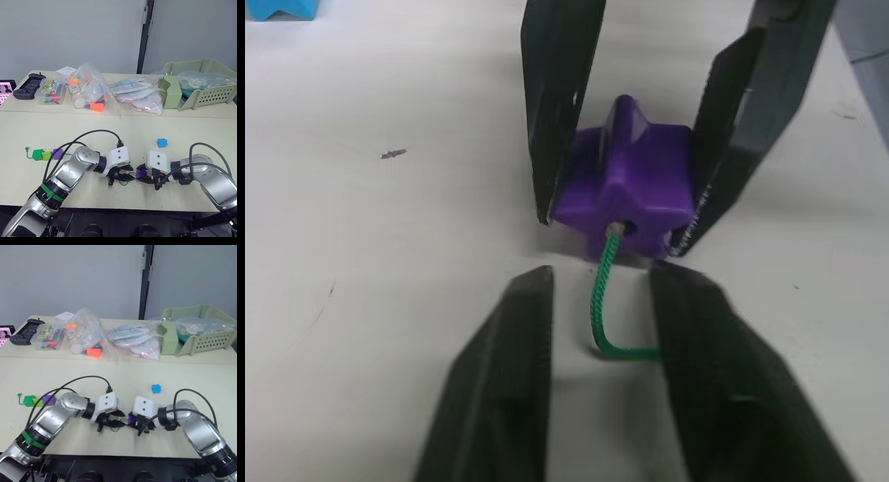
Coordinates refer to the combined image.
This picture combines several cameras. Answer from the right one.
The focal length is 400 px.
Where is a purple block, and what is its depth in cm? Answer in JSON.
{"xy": [625, 190], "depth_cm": 8.2}
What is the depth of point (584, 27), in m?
0.076
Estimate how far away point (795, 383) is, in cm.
6.5
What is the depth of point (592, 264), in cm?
10.6
